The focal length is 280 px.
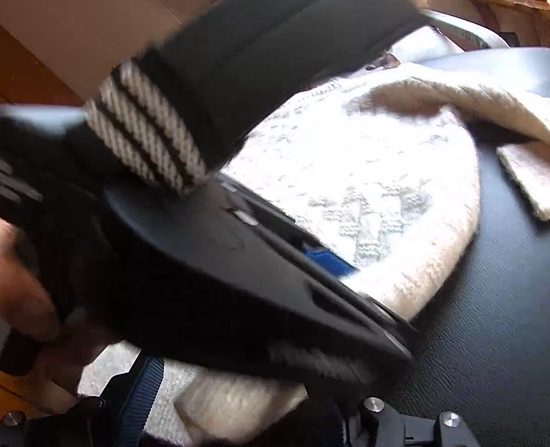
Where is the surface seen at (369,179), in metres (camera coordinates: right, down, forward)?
(0.083, -0.041, 0.240)

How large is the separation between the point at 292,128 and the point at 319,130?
0.187ft

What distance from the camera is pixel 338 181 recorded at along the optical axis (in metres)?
0.263

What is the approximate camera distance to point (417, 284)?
143 millimetres

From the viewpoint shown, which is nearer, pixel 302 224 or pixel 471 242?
pixel 471 242

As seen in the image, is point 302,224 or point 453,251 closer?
point 453,251

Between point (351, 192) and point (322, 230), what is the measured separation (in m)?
0.046

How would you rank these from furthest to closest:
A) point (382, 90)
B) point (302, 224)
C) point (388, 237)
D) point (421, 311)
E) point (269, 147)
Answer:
point (269, 147) → point (382, 90) → point (302, 224) → point (388, 237) → point (421, 311)

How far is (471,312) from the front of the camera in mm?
126

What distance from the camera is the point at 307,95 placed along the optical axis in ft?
1.494

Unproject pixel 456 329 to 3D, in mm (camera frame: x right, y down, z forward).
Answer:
(102, 51, 125)

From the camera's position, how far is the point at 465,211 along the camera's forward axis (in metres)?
0.161

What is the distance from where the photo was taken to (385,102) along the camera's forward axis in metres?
0.310

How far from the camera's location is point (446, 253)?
0.149 m

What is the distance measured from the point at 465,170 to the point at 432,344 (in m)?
0.136

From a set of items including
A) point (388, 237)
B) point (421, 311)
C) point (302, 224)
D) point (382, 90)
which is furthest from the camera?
point (382, 90)

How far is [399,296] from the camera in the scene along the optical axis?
14.0cm

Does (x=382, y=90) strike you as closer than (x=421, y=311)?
No

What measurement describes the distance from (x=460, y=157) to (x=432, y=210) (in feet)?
0.219

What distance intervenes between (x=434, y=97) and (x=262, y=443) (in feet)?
1.134

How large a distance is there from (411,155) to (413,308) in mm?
150

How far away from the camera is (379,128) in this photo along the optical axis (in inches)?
11.55

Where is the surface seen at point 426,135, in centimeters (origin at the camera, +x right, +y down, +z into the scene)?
(14.7, -9.0, 23.8)
